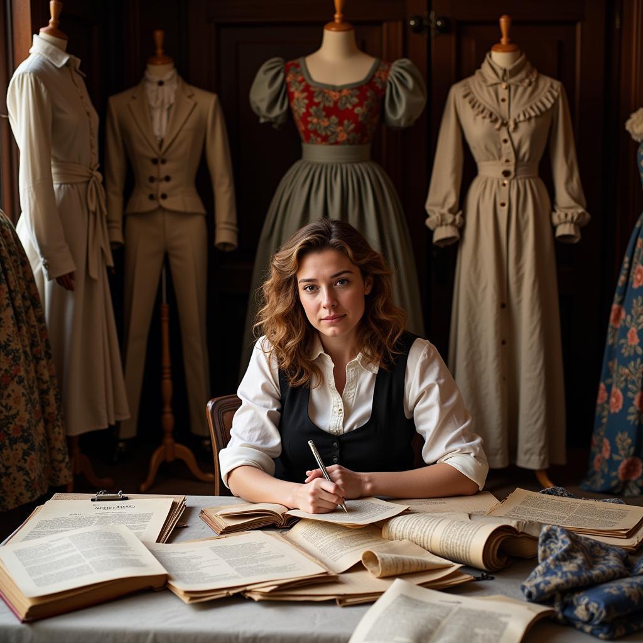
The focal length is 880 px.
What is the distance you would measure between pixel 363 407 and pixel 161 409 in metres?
2.27

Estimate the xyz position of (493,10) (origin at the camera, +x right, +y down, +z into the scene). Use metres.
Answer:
(0.73, -1.32, 3.72)

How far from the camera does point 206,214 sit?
358 cm

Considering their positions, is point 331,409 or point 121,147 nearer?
point 331,409

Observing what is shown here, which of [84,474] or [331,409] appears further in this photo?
[84,474]

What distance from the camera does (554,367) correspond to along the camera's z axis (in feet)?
11.3

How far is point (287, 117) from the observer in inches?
149

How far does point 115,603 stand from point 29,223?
1949mm

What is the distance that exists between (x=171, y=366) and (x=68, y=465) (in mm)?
1162

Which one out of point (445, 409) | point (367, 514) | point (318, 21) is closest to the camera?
point (367, 514)

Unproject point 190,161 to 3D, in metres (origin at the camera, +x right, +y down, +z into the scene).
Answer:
(-0.53, -0.65, 3.53)

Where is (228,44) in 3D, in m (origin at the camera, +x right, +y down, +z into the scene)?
(-0.41, -1.20, 3.82)

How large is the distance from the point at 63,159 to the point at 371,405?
1687 millimetres

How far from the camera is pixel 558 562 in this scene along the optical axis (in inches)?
47.0

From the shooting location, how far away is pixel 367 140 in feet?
10.9

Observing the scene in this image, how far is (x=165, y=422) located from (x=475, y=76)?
1.83 m

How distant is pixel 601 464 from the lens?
339 centimetres

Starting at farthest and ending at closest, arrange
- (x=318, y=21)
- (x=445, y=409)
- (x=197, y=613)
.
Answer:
(x=318, y=21) > (x=445, y=409) > (x=197, y=613)

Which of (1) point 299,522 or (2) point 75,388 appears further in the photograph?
(2) point 75,388

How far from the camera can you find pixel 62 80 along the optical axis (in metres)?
3.03

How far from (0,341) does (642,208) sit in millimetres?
2632

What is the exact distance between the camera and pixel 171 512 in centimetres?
154

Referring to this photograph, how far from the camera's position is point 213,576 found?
124 cm
